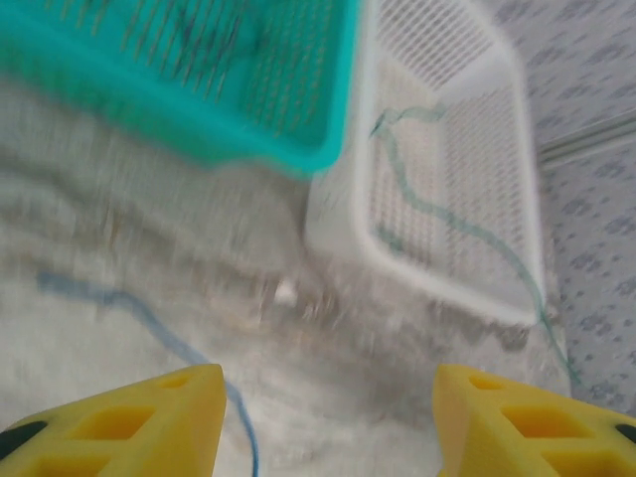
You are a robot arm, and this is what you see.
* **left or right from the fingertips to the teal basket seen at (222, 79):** Left
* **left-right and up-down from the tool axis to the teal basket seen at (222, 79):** 8.5 centimetres left and 5.3 centimetres up
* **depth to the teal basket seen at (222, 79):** 31.1 centimetres
